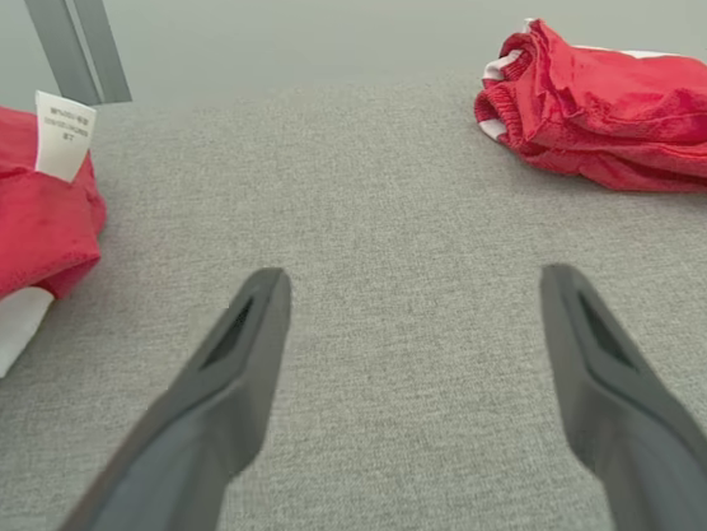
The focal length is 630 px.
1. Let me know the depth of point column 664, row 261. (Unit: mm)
Looks like 263 mm.
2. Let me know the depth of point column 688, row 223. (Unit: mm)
Looks like 285 mm.
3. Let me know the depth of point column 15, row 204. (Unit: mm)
Looks like 218 mm.
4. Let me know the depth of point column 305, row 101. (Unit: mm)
Looks like 423 mm.
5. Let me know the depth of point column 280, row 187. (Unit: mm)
Looks like 324 mm.
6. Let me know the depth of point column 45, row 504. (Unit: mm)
Looks like 198 mm.
